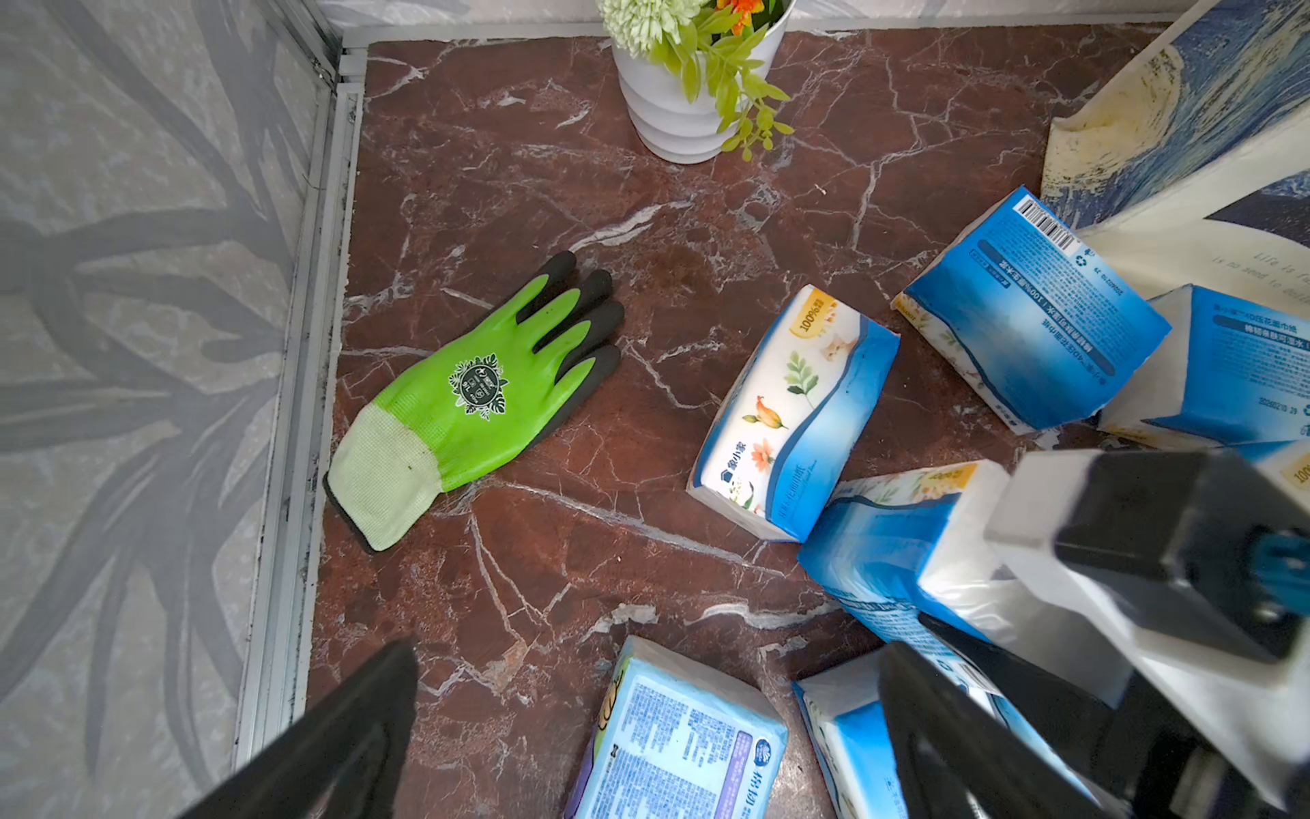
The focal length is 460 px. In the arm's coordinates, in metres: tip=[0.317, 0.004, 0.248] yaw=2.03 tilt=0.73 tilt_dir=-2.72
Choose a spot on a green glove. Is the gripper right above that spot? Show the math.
Green glove: pixel (482, 390)
Going straight down, the gripper lands at: (642, 576)
Error right in the picture ~ -0.115 m
Error up in the picture ~ 0.122 m
Picture right, in the arm's axes = (cos(yaw), sin(yaw)) = (cos(2.03), sin(2.03)) = (-0.443, 0.896)
Picture up, in the arm's axes = (-sin(yaw), cos(yaw)) = (-0.896, -0.443)
Move = error right * picture right + error up * picture up = -0.115 * (-0.443, 0.896) + 0.122 * (-0.896, -0.443) = (-0.058, -0.157) m
New position = tip + move = (0.317, 0.004) + (-0.058, -0.157) = (0.259, -0.153) m
Distance to move = sqrt((-0.058)**2 + (-0.157)**2) = 0.167 m
Lined up (within 0.02 m)? 0.167 >= 0.02, so no
